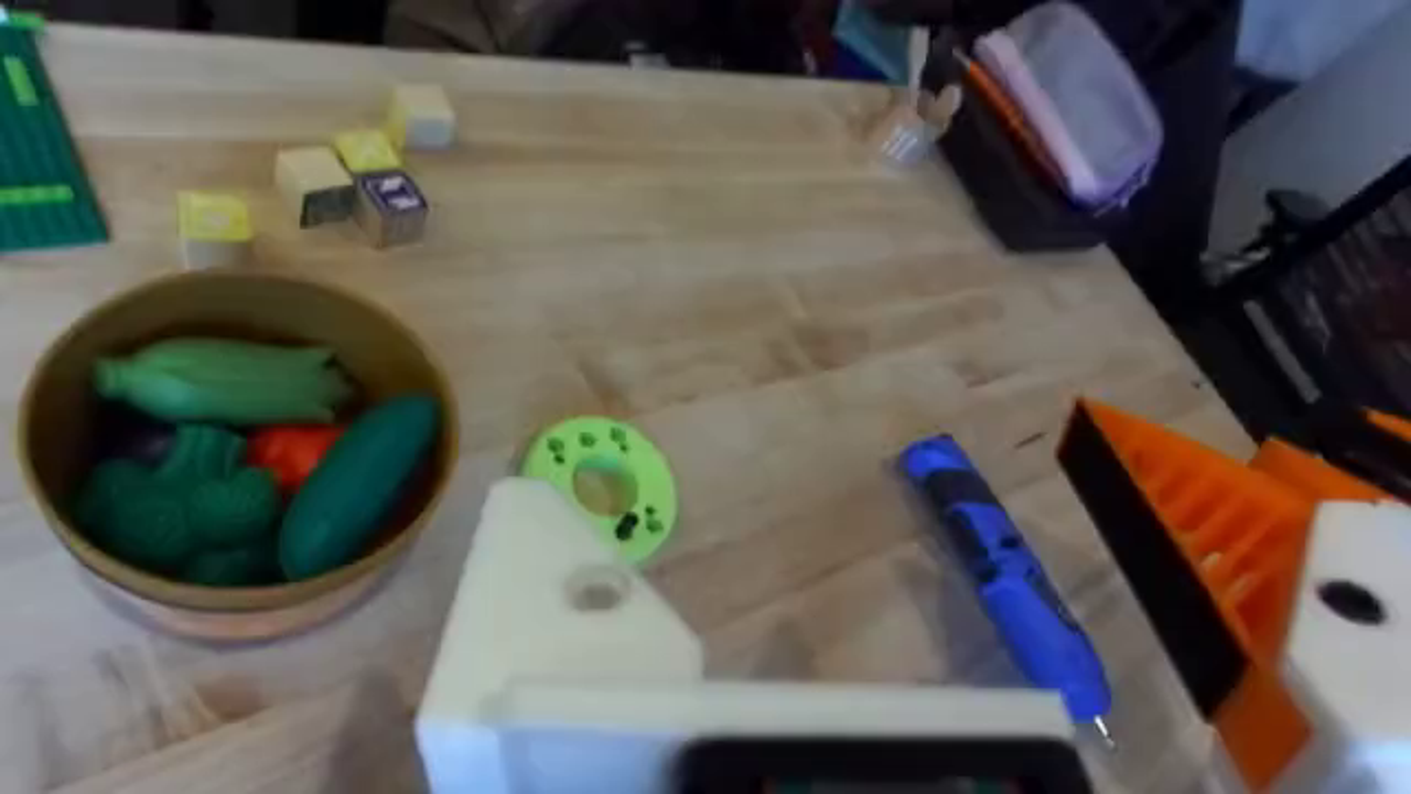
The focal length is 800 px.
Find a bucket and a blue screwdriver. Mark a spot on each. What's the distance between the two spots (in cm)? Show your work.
Bucket: pixel (223, 607), depth ≈ 27.3 cm
Blue screwdriver: pixel (1004, 596), depth ≈ 51.7 cm
Gap across the image ≈ 36.2 cm
Depth gap = 51.7 − 27.3 = 24.4 cm
Total distance = √(gap across the image² + depth gap²) = √(36.2² + 24.4²) = 43.7 cm
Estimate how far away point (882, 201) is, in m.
0.751
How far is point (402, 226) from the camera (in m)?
0.470
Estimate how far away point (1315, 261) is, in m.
1.625
